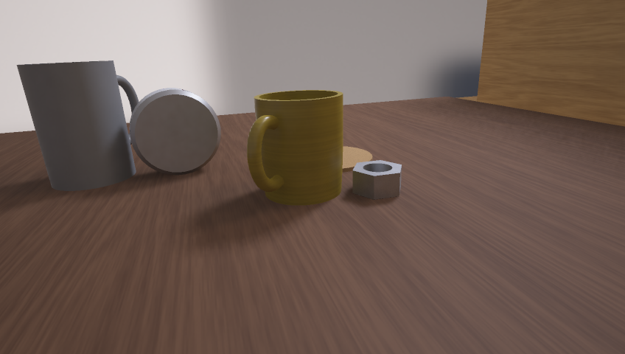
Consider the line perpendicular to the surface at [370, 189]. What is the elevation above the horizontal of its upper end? 0 deg
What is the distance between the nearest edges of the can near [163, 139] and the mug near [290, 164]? 0.077 m
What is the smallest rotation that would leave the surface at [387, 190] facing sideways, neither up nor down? 0 deg
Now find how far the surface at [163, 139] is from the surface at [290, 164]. 0.152 m
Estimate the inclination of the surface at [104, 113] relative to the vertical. 0 deg
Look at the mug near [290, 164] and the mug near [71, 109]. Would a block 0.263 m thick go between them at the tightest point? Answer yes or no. no
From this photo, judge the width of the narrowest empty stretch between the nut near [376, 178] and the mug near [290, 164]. 0.009 m
